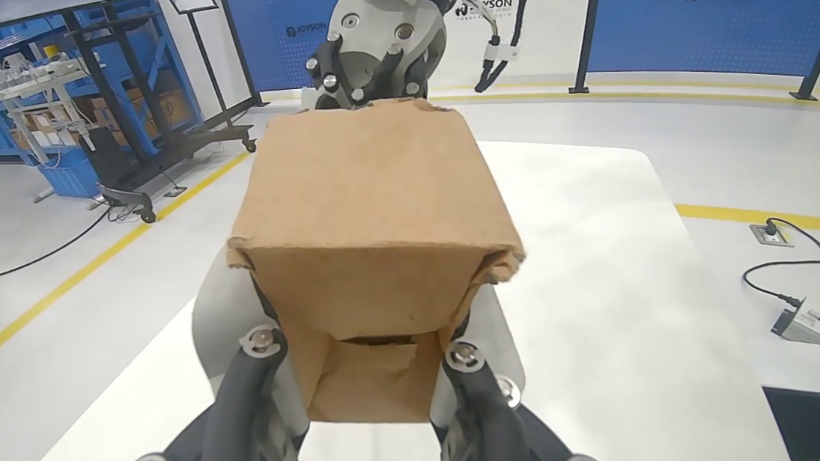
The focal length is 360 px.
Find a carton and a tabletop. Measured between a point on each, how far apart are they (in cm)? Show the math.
Carton: at (368, 197), depth ≈ 8.5 cm
Tabletop: at (622, 332), depth ≈ 34.8 cm
Offset across the image ≈ 26.5 cm
Depth offset = 34.8 - 8.5 = 26.3 cm
Straight-line distance = √(offset across the image² + depth offset²) = √(26.5² + 26.3²) = 37.3 cm
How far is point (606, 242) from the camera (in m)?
0.46
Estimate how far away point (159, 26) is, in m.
2.51
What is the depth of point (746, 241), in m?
1.23
